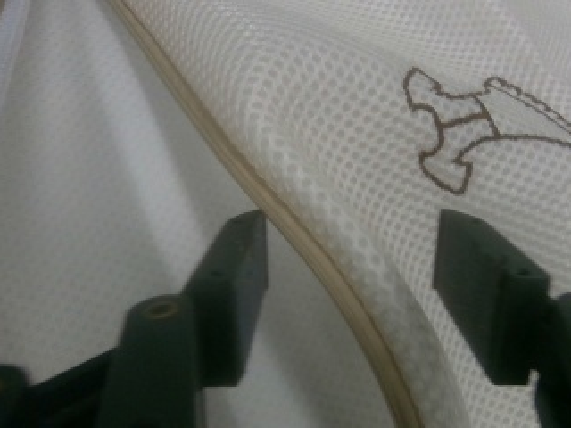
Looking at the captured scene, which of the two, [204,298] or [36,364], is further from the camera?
[36,364]

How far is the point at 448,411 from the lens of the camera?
7.7 centimetres

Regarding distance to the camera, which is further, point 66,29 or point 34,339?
point 66,29

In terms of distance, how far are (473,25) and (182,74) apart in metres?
0.14

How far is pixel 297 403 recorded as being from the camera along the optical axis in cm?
11.8

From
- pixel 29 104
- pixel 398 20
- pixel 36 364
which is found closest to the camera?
pixel 36 364

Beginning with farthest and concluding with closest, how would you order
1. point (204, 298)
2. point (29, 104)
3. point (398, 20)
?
point (398, 20) → point (29, 104) → point (204, 298)

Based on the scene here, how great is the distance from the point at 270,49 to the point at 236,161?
2.9cm

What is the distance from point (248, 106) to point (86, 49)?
0.287 ft

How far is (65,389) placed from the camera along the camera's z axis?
2.47 inches

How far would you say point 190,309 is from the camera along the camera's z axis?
6.6cm

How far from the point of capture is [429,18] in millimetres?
176

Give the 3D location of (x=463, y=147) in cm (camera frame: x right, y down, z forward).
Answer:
(5.8, -2.2, 12.2)

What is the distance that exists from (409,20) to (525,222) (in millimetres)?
109

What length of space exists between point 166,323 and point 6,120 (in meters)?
0.11

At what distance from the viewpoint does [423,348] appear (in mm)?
79

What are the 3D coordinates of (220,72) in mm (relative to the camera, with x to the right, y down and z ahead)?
(-16, -35, 97)

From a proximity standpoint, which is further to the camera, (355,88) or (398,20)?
(398,20)

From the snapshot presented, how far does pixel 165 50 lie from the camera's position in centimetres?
11.8

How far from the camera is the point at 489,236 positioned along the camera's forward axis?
81mm

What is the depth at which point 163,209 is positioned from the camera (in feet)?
0.42

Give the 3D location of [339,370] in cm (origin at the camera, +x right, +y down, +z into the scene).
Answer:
(1.7, 4.9, 11.9)
